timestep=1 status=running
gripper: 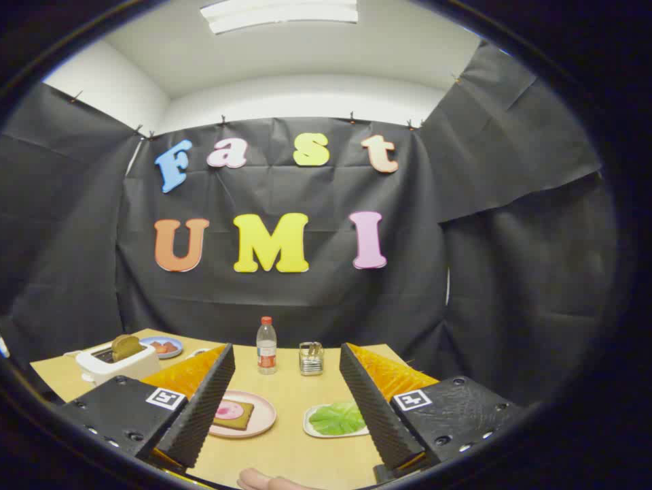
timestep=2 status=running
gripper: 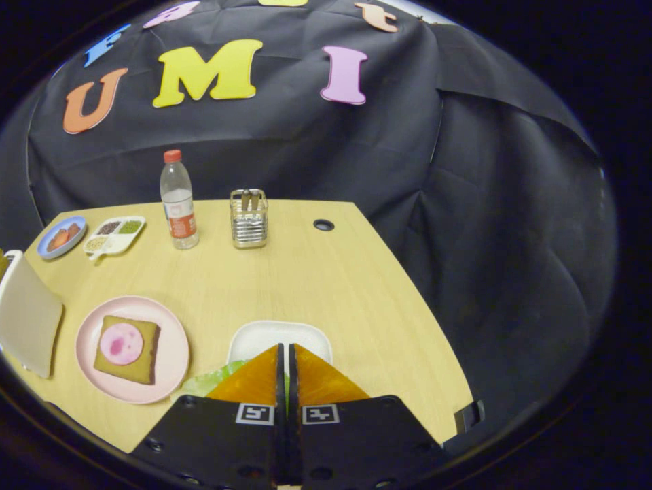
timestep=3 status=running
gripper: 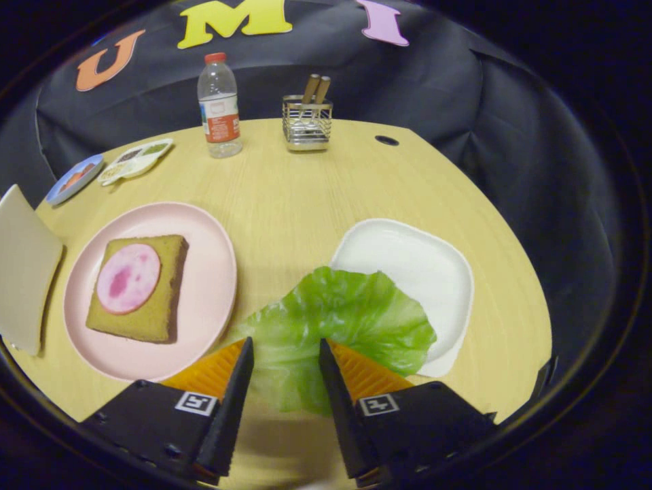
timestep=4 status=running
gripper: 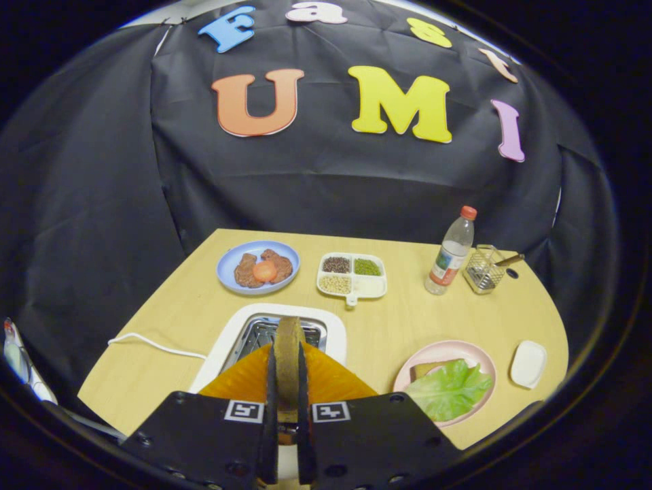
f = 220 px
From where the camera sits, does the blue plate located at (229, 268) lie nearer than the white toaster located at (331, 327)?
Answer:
No
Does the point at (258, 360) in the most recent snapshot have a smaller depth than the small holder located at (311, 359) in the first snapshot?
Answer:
Yes
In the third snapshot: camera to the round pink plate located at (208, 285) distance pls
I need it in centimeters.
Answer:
16.8 cm
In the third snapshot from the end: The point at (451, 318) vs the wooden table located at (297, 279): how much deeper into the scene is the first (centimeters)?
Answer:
28.8 cm
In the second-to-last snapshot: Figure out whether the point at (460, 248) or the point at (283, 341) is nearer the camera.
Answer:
The point at (283, 341)
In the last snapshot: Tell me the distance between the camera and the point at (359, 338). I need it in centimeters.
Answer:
35.1 cm
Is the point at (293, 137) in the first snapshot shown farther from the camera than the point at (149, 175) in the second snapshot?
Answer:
Yes
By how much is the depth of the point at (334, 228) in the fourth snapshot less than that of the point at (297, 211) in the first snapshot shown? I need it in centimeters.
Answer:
24.8 cm
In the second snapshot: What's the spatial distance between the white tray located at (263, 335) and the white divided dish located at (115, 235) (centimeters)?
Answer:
46.1 cm
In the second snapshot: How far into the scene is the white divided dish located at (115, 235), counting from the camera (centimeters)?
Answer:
34.2 cm
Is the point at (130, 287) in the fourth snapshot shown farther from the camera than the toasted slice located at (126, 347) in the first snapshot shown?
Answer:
Yes
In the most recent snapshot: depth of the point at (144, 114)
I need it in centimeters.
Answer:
41.0 cm
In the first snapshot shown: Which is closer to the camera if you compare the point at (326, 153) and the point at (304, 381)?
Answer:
The point at (304, 381)
